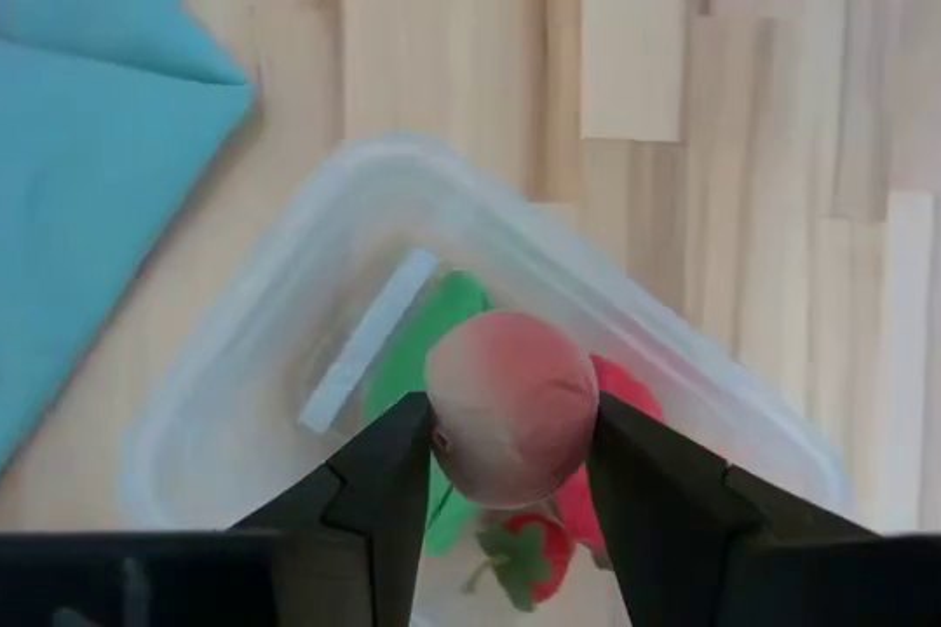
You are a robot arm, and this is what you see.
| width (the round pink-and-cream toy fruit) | 27 mm |
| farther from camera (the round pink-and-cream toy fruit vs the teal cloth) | the teal cloth |
